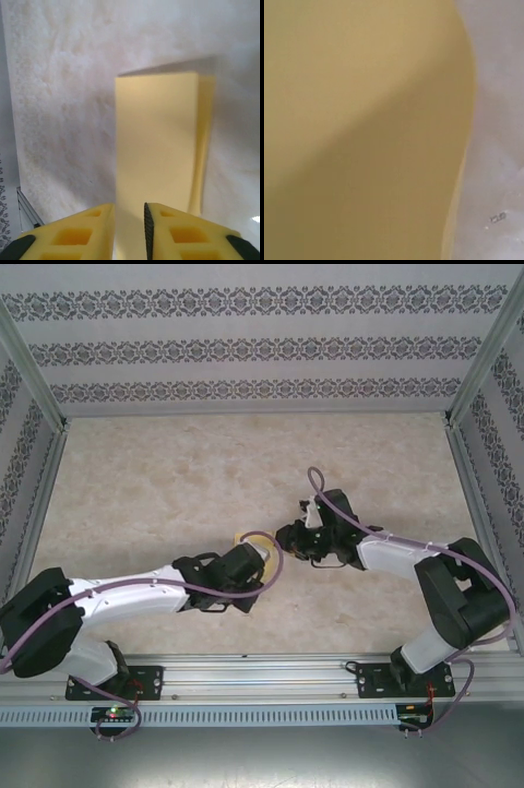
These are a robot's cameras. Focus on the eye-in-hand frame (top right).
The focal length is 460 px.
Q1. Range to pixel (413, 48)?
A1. 15.0 centimetres

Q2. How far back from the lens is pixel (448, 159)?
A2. 14.8 centimetres

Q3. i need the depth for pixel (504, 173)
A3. 14.8 centimetres

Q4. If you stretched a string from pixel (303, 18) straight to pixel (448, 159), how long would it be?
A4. 6.4 centimetres

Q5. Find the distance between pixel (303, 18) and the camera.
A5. 15.0 centimetres

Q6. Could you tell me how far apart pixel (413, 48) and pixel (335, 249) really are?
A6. 6.8 centimetres

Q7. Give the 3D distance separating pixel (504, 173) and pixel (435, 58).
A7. 4.4 centimetres

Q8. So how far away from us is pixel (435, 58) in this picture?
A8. 14.9 centimetres

